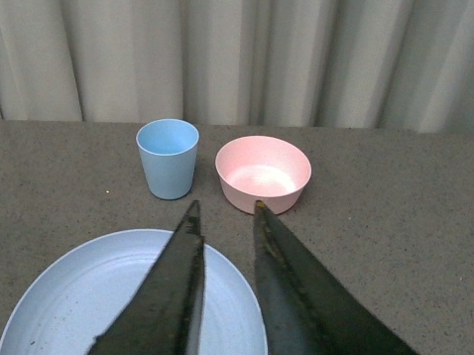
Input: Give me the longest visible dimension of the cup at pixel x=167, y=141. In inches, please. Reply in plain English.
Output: In real life, the cup at pixel x=167, y=141 is about 4.1 in long.
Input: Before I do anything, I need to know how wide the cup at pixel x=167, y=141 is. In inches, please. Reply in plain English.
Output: The cup at pixel x=167, y=141 is roughly 2.6 in across.
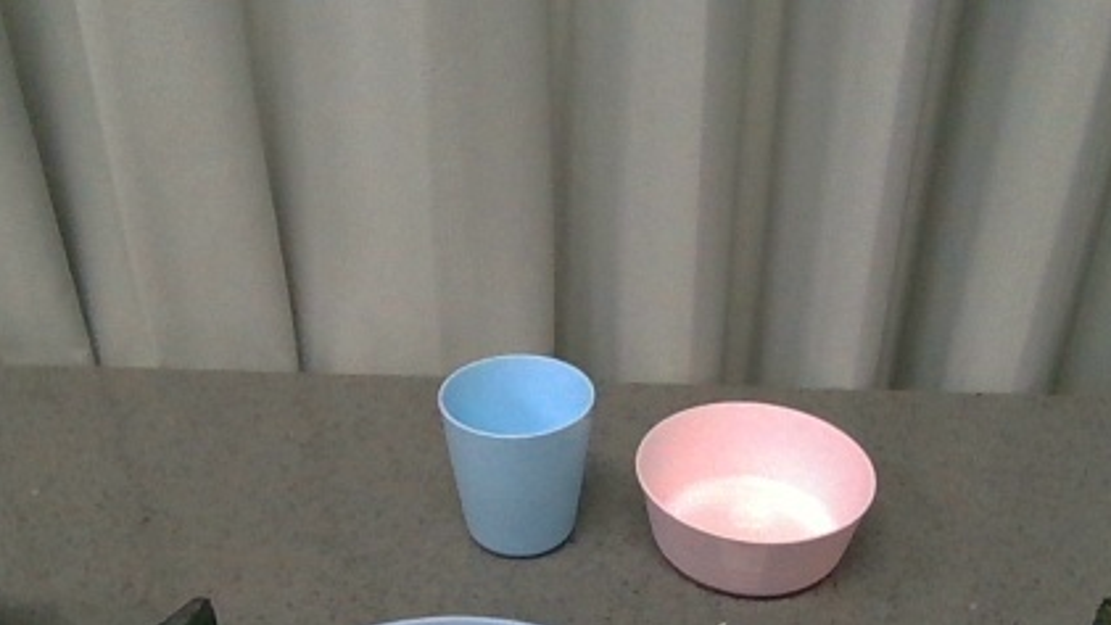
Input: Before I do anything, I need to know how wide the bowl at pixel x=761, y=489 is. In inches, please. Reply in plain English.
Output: The bowl at pixel x=761, y=489 is roughly 4.5 in across.
